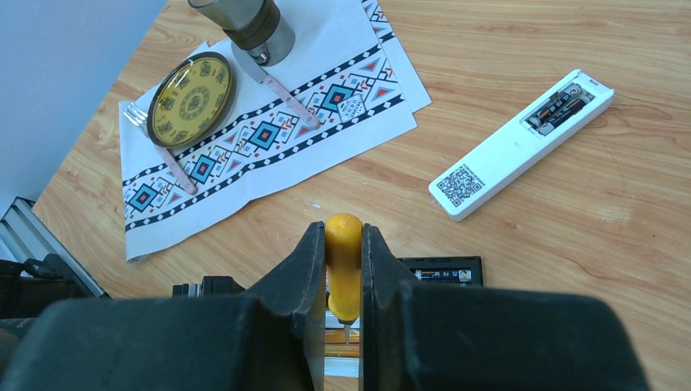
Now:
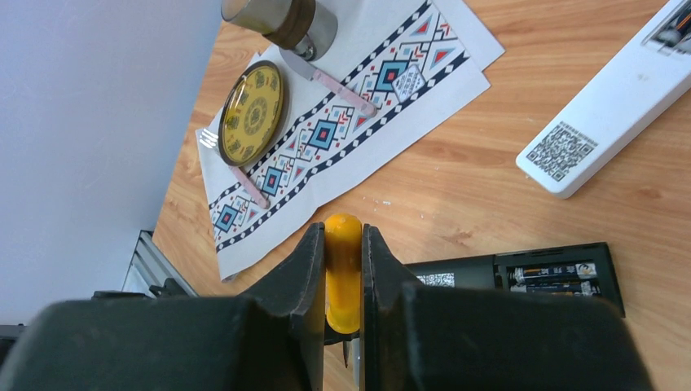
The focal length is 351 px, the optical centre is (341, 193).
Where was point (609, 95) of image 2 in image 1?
[496, 152]
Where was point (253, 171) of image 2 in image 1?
[182, 156]
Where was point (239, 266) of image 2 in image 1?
[150, 248]
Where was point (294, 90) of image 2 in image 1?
[242, 88]
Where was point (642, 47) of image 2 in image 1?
[519, 124]
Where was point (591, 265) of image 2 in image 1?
[469, 272]
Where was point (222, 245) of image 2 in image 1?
[134, 224]
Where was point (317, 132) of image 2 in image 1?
[259, 132]
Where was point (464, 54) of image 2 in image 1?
[400, 96]
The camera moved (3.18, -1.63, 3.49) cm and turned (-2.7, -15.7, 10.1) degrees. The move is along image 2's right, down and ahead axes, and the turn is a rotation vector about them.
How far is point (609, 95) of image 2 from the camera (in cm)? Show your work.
In image 1: (496, 152)
Lens distortion: small
Corrected for the turn = (496, 152) rotated by (2.7, 15.7, -10.1) degrees = (618, 85)
Disparity in y = 85 - 95 = -10 px
Pixels from centre = 85 - 193 = -108 px
Depth = (focal length * move down - pixels from centre * move ahead) / disparity = (351 * (-1.63) - (-108) * 3.49) / (-10) = (-572.13 - (-376.92)) / (-10) = -195.21 / (-10) = 19.5 cm
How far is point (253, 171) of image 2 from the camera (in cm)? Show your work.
In image 1: (182, 156)
Lens distortion: small
Corrected for the turn = (182, 156) rotated by (2.7, 15.7, -10.1) degrees = (282, 161)
Disparity in x = 282 - 253 = 29 px
Pixels from centre = 282 - 341 = -59 px
Depth = (focal length * move right - pixels from centre * move ahead) / disparity = (351 * 3.18 - (-59) * 3.49) / 29 = (1116.18 - (-205.91)) / 29 = 1322.09 / 29 = 45.6 cm
